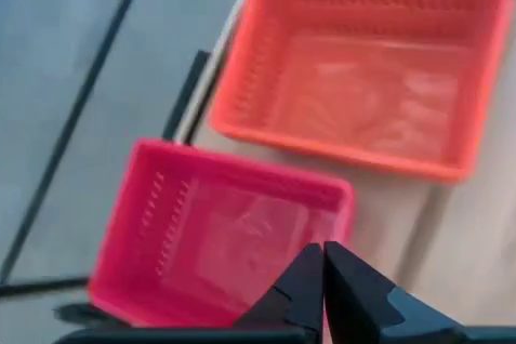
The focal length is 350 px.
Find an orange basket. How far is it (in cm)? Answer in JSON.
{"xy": [360, 75], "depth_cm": 27.0}
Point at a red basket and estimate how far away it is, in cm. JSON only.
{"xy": [217, 216], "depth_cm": 28.6}
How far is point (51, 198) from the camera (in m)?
1.666
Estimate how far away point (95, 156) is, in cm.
161.0
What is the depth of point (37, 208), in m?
1.692
